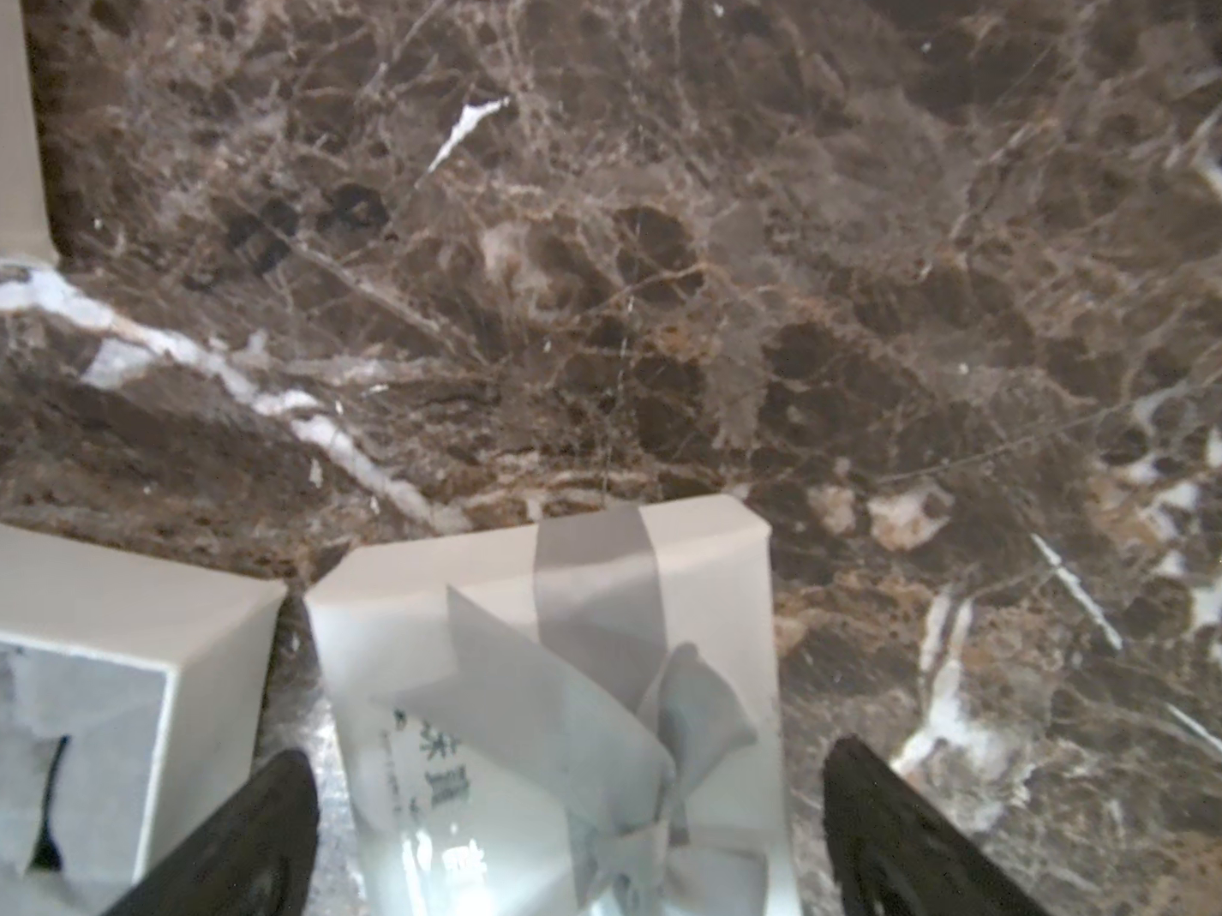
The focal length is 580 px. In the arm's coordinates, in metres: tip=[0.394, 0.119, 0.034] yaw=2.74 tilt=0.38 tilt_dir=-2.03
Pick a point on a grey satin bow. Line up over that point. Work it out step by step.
Grey satin bow: at (588, 718)
Spot straight below the gripper: (570, 777)
Error right in the image ≈ 0.003 m
Error up in the image ≈ 0.013 m
Image right, in the arm's axes = (cos(yaw), sin(yaw)) = (cos(2.74), sin(2.74)) = (-0.920, 0.391)
Image up, in the arm's axes = (-sin(yaw), cos(yaw)) = (-0.391, -0.920)
Move = error right × image right + error up × image up = 0.003 × (-0.920, 0.391) + 0.013 × (-0.391, -0.920) = (-0.008, -0.011) m
Target = tip + move = (0.394, 0.119) + (-0.008, -0.011) = (0.386, 0.108) m
Distance to move = √((-0.008)² + (-0.011)²) = 0.014 m
Lined up before moving (within 0.02 m)? 0.014 < 0.02, so yes
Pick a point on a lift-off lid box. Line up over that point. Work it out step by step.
Lift-off lid box: at (15, 560)
Spot straight below the gripper: (570, 777)
Error right in the image ≈ -0.095 m
Error up in the image ≈ 0.031 m
Image right, in the arm's axes = (cos(yaw), sin(yaw)) = (cos(2.74), sin(2.74)) = (-0.920, 0.391)
Image up, in the arm's axes = (-sin(yaw), cos(yaw)) = (-0.391, -0.920)
Move = error right × image right + error up × image up = -0.095 × (-0.920, 0.391) + 0.031 × (-0.391, -0.920) = (0.075, -0.066) m
Target = tip + move = (0.394, 0.119) + (0.075, -0.066) = (0.469, 0.053) m
Distance to move = √(0.075² + (-0.066)²) = 0.100 m
Lined up before moving (within 0.02 m)? 0.100 ≥ 0.02, so no
